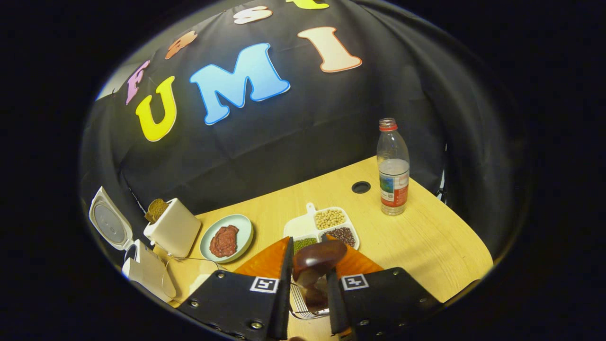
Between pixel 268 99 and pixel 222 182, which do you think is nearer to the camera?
pixel 268 99

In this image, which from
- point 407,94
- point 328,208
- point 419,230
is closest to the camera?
point 419,230

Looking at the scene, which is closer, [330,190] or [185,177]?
[330,190]

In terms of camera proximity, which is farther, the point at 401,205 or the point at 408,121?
the point at 408,121

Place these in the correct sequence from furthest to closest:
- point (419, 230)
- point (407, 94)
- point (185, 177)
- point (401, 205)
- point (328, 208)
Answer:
point (185, 177)
point (407, 94)
point (328, 208)
point (401, 205)
point (419, 230)

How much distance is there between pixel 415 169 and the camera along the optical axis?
53.2 cm

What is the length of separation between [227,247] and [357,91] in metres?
0.698

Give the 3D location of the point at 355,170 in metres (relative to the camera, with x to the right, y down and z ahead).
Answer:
(0.175, -0.014, 0.494)

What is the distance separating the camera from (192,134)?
1.496 feet

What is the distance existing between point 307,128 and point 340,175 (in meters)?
0.210

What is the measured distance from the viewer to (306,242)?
268 millimetres

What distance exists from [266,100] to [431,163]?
727 millimetres

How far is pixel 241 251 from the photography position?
0.959ft

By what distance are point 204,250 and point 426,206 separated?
1.980ft

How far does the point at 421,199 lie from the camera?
25.8cm

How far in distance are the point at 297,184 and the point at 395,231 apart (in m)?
0.385

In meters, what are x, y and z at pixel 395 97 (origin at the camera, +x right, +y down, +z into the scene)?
(0.355, -0.337, 0.440)

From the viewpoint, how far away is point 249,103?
442mm

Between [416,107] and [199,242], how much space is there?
1.019m

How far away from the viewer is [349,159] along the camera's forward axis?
0.542 meters

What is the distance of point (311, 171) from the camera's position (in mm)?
551

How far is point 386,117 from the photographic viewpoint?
19.09 inches

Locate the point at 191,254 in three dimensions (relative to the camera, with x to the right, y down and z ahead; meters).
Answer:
(-0.395, 0.317, 0.347)
